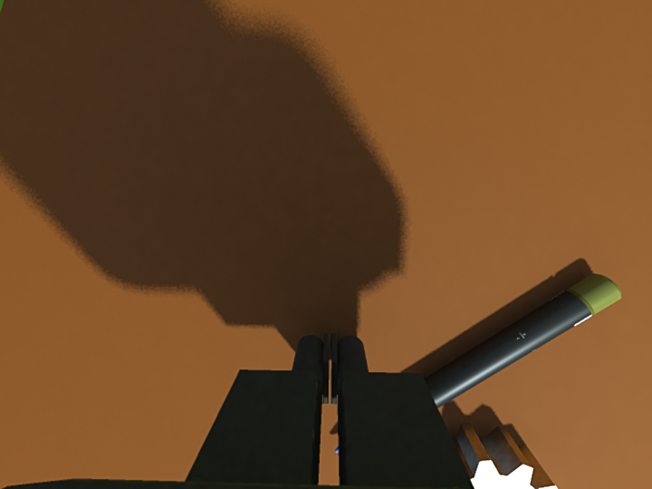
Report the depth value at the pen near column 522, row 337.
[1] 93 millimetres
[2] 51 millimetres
1
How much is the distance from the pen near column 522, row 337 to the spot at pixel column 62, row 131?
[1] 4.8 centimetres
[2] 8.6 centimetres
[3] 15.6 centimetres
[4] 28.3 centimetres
3
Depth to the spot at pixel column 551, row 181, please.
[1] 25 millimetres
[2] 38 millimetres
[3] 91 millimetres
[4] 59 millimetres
3
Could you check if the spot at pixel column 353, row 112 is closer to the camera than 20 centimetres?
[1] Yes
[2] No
1
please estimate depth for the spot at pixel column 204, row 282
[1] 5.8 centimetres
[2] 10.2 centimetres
2
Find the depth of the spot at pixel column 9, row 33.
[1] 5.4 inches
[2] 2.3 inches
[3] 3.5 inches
3
